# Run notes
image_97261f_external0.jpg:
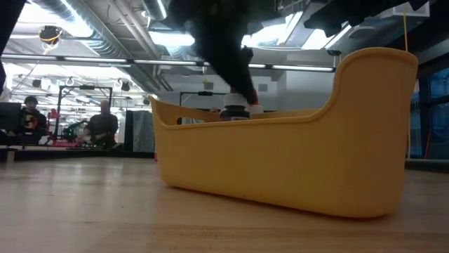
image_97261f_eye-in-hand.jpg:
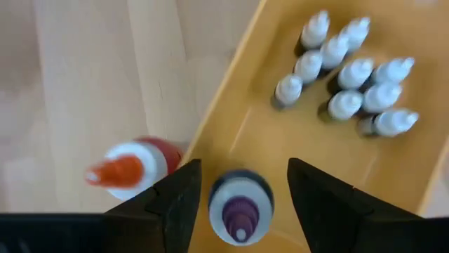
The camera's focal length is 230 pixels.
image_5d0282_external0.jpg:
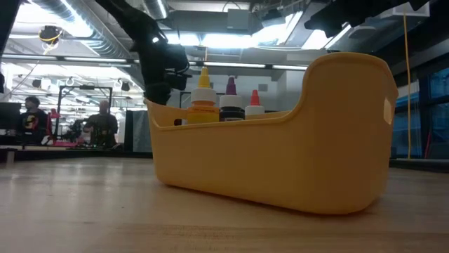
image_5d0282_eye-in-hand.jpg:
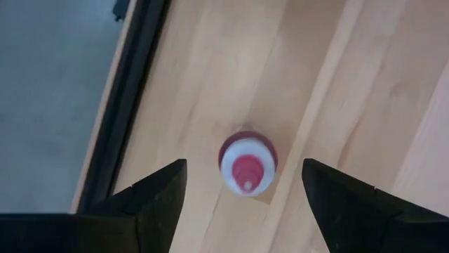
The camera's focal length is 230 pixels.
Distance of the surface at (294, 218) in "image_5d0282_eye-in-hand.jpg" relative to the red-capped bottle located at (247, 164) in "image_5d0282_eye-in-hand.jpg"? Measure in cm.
approx. 13.2 cm

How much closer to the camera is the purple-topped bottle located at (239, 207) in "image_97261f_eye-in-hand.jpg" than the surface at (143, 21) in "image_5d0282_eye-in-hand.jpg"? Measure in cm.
10.6 cm

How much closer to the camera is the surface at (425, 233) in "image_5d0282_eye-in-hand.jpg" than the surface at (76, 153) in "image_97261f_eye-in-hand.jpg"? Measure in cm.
16.6 cm

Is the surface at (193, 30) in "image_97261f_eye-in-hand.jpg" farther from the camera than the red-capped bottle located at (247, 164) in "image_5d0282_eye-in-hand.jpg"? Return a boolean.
true

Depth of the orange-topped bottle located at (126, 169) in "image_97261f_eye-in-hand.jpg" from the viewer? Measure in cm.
approx. 9.9 cm

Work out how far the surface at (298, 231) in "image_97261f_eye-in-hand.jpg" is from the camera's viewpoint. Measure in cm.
approx. 18.9 cm

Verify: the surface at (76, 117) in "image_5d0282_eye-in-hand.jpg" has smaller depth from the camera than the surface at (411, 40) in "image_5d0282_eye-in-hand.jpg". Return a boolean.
false

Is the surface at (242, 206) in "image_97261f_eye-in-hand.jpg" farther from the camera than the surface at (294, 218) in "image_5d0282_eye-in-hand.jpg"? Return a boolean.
false

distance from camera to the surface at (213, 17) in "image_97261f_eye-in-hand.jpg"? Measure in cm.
approx. 22.1 cm

